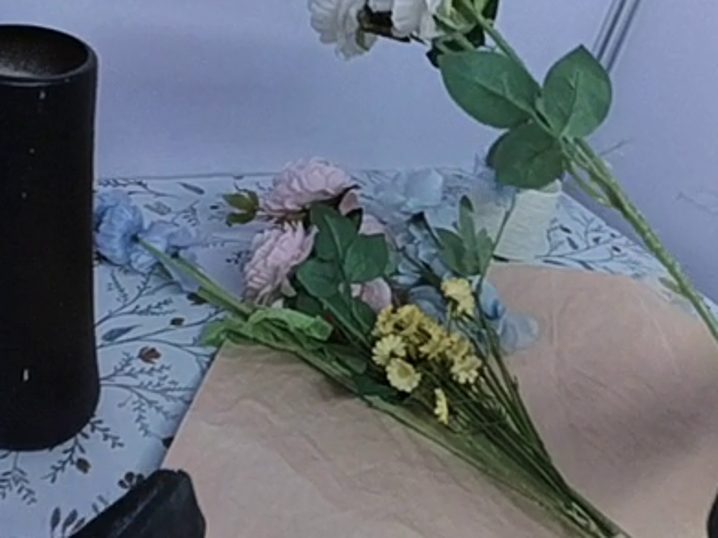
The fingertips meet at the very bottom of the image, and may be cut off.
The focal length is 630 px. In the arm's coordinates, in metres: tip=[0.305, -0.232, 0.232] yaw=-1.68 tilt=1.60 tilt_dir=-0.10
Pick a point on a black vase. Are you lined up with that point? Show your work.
Black vase: pixel (15, 116)
Spot straight below the gripper: below the image
Offset right in the image ≈ -0.170 m
Offset up in the image ≈ 0.128 m
Image right, in the arm's axes = (cos(yaw), sin(yaw)) = (cos(-1.68), sin(-1.68)) = (-0.109, -0.994)
Image up, in the arm's axes = (-sin(yaw), cos(yaw)) = (0.994, -0.109)
Move = offset right × image right + offset up × image up = -0.170 × (-0.109, -0.994) + 0.128 × (0.994, -0.109) = (0.146, 0.155) m
Target = tip + move = (0.305, -0.232) + (0.146, 0.155) = (0.451, -0.077) m
Distance to move = √(0.146² + 0.155²) = 0.213 m
Lined up (within 0.02 m)? 0.213 ≥ 0.02, so no
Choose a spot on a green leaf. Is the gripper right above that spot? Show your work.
Green leaf: pixel (493, 89)
Spot straight below the gripper: below the image
Offset right in the image ≈ 0.012 m
Offset up in the image ≈ 0.223 m
Image right, in the arm's axes = (cos(yaw), sin(yaw)) = (cos(-1.68), sin(-1.68)) = (-0.109, -0.994)
Image up, in the arm's axes = (-sin(yaw), cos(yaw)) = (0.994, -0.109)
Move = offset right × image right + offset up × image up = 0.012 × (-0.109, -0.994) + 0.223 × (0.994, -0.109) = (0.220, -0.036) m
Target = tip + move = (0.305, -0.232) + (0.220, -0.036) = (0.525, -0.268) m
Distance to move = √(0.220² + (-0.036)²) = 0.223 m
Lined up (within 0.02 m)? 0.223 ≥ 0.02, so no
